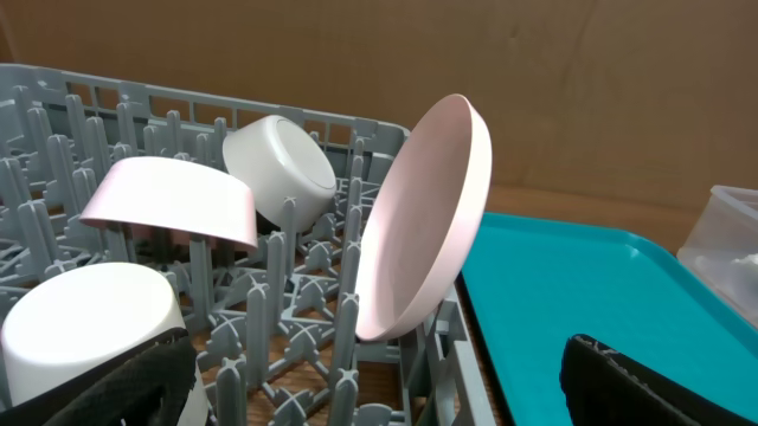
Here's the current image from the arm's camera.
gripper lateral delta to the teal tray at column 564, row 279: 20.8 cm right
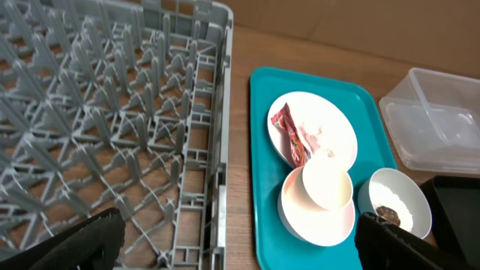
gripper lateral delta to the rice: 25.7 cm right
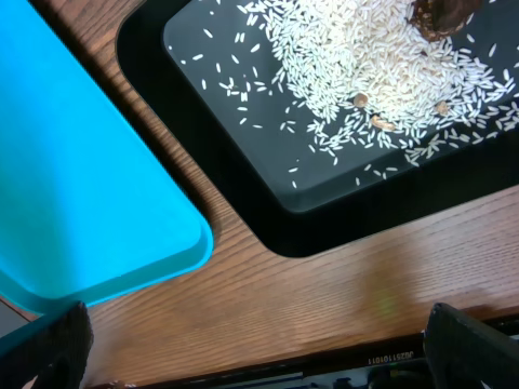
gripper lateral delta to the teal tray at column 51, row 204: 19.3 cm left
